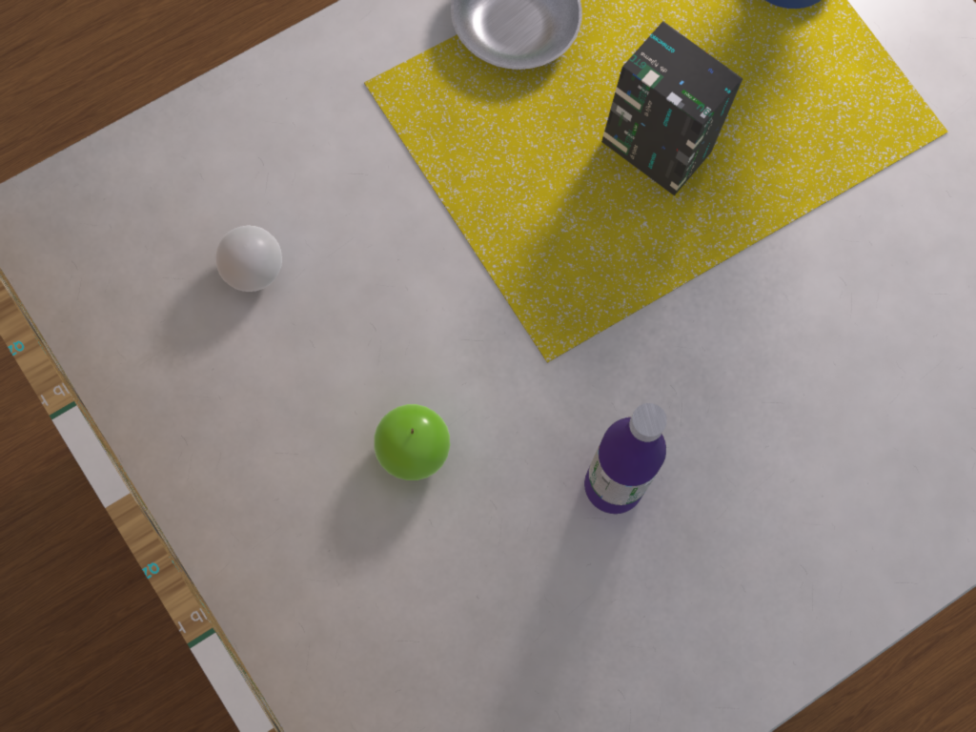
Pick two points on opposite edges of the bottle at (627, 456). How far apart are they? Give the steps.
True size ≈ 5.8 cm
Edges: (600, 443), (657, 471)
Size in pixels = √((657 - 600)² + (471 - 443)²) = 64 px
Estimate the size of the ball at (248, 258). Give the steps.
True size ≈ 6.5 cm
Edges: (215, 258), (281, 258)
Size in pixels = 281 - 215 = 66 px
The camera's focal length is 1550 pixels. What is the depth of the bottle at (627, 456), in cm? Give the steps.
Distance = focal length · true size / size in pixels = 1550 · 5.8 / 64 = 140.5 cm
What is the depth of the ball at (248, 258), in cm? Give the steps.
Distance = focal length · true size / size in pixels = 1550 · 6.5 / 66 = 152.7 cm
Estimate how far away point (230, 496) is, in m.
1.524
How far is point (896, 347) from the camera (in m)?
1.612
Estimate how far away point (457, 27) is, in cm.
166.8
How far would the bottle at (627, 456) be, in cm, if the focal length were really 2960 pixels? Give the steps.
Distance = focal length · true size / size in pixels = 2960 · 5.8 / 64 = 268.2 cm
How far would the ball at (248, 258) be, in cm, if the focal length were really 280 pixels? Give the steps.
Distance = focal length · true size / size in pixels = 280 · 6.5 / 66 = 27.6 cm
